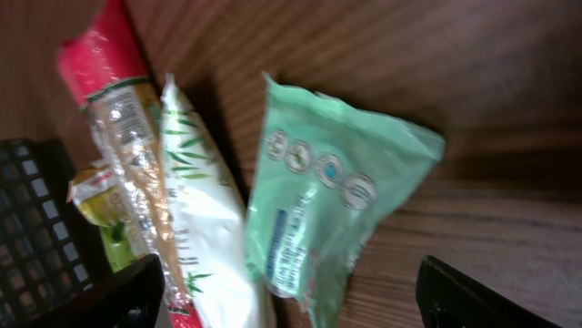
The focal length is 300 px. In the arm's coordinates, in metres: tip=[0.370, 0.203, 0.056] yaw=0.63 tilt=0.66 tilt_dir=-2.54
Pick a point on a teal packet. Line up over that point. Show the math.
Teal packet: pixel (327, 210)
Where the gripper would land: (341, 221)
Error right in the image ≈ -0.007 m
Error up in the image ≈ 0.003 m
Image right, in the arm's axes = (cos(yaw), sin(yaw)) = (cos(0.63), sin(0.63)) = (0.808, 0.589)
Image up, in the arm's axes = (-sin(yaw), cos(yaw)) = (-0.589, 0.808)
Move = error right * image right + error up * image up = -0.007 * (0.808, 0.589) + 0.003 * (-0.589, 0.808) = (-0.007, -0.002) m
Target = tip + move = (0.370, 0.203) + (-0.007, -0.002) = (0.363, 0.201) m
Length of the move = sqrt((-0.007)^2 + (-0.002)^2) = 0.007 m
Lined up before moving (within 0.02 m)? 0.007 < 0.02, so yes
